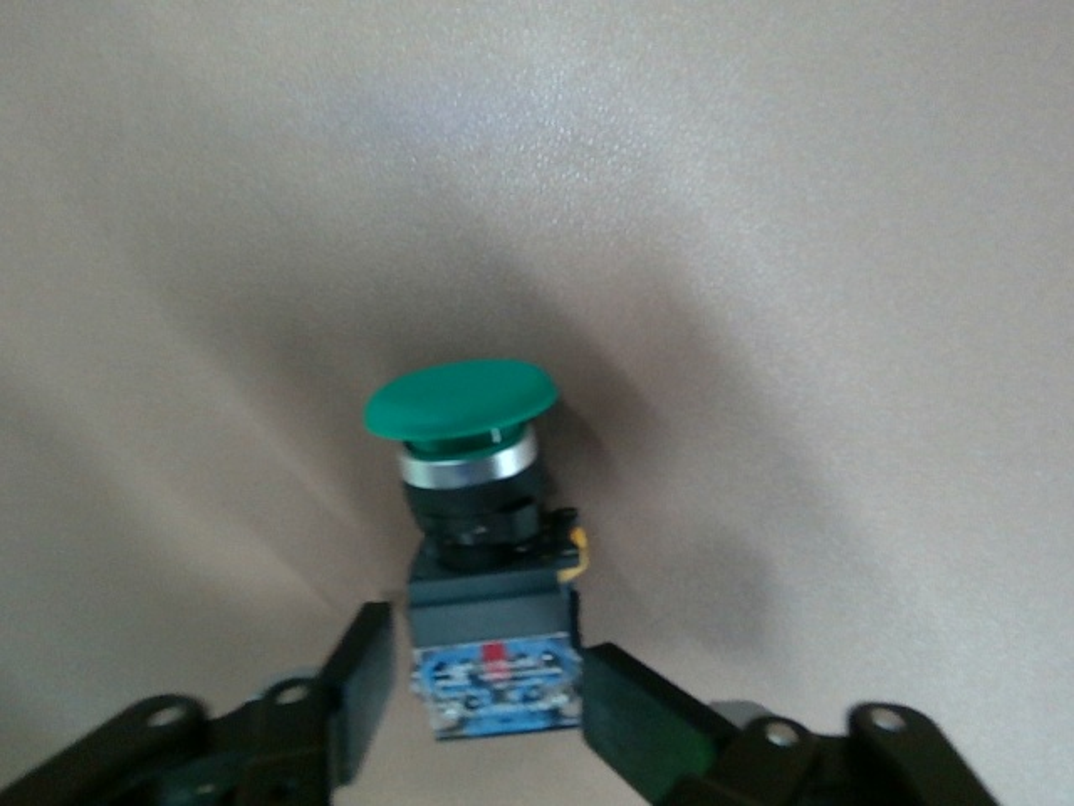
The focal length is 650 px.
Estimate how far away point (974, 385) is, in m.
0.150
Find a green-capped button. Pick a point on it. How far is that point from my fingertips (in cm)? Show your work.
Where the fingertips would meet: at (498, 642), depth ≈ 16.4 cm
Green-capped button: at (467, 407), depth ≈ 13.0 cm
Forward = object depth − fingertip depth = 13.0 − 16.4 = -3.4 cm
Right of the fingertips ≈ -0.4 cm
Down from the fingertips ≈ -5.9 cm
Distance = √(forward² + right² + down²) = √((-3.4)² + (-0.4)² + (-5.9)²) = 6.8 cm
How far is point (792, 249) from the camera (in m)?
0.143
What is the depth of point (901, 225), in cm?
14.2
